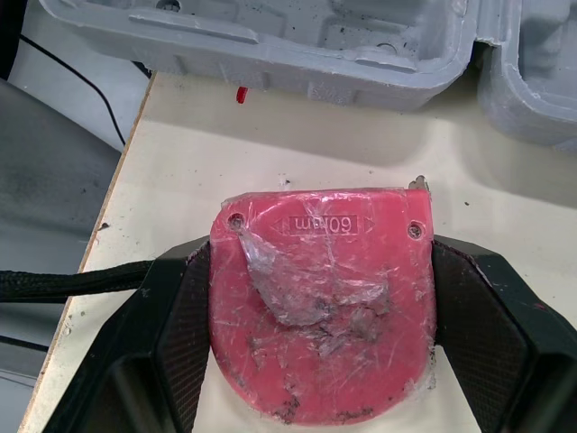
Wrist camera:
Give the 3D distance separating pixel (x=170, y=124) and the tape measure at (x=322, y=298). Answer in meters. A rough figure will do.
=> approx 0.07 m
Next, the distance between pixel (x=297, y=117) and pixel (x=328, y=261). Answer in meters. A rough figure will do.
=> That's roughly 0.05 m.
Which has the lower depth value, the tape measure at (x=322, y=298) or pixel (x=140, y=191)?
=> Pretty sure it's the tape measure at (x=322, y=298).
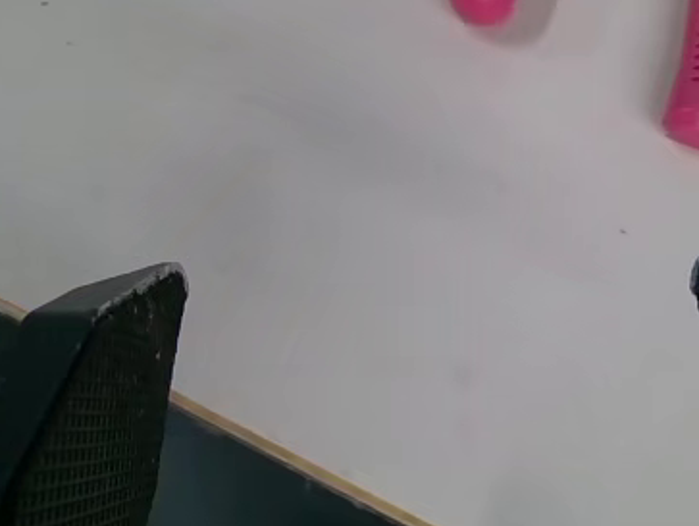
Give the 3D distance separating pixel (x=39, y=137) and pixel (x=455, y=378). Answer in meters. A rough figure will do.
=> approx 0.14 m
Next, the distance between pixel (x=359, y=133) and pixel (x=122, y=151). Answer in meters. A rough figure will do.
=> That's roughly 0.07 m.
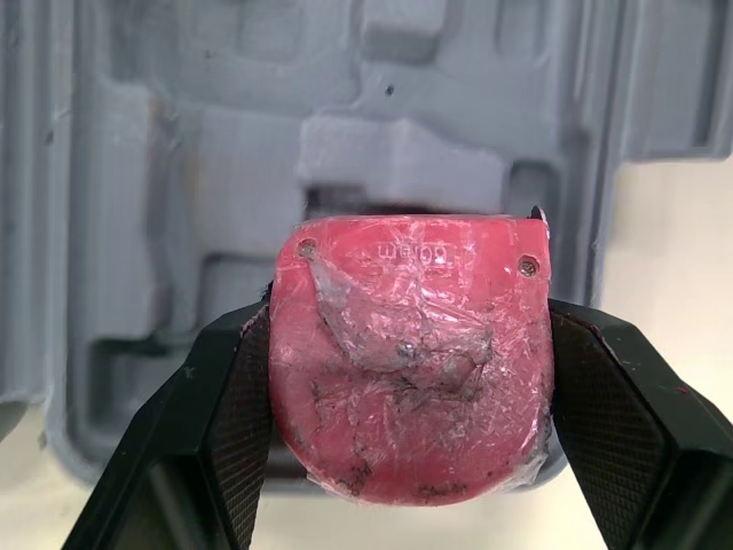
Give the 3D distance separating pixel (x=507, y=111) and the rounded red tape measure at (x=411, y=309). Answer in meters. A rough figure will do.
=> approx 0.06 m
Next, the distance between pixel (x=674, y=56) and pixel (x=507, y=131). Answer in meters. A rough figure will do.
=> That's roughly 0.04 m.
